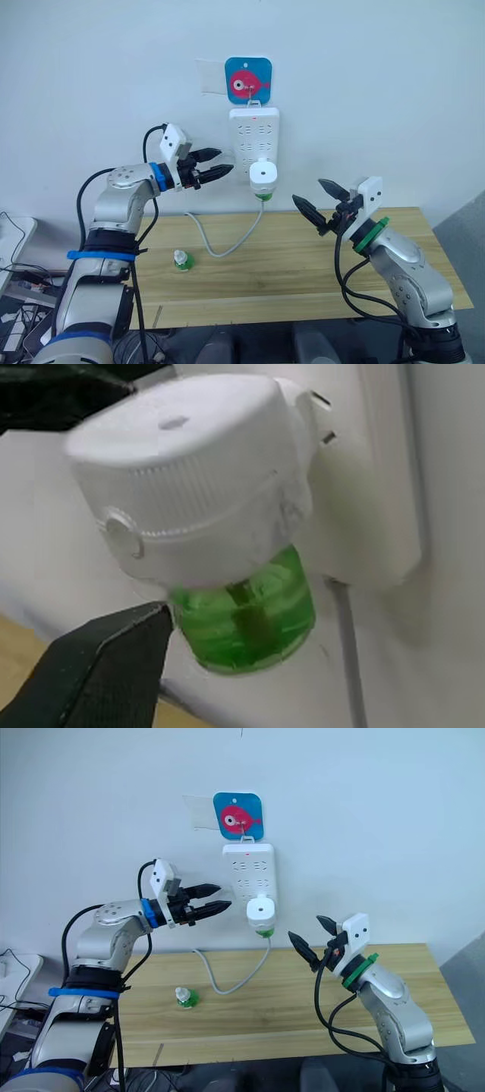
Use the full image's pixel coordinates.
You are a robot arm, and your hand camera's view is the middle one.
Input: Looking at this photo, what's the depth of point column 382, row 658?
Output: ~287 millimetres.
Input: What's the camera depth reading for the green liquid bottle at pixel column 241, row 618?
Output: ~180 millimetres.
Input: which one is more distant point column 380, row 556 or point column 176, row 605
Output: Point column 380, row 556.
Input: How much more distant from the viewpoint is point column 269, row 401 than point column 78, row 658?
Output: ~83 millimetres.
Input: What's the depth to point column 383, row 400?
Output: ~190 millimetres.
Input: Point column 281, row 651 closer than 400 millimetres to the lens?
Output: Yes.
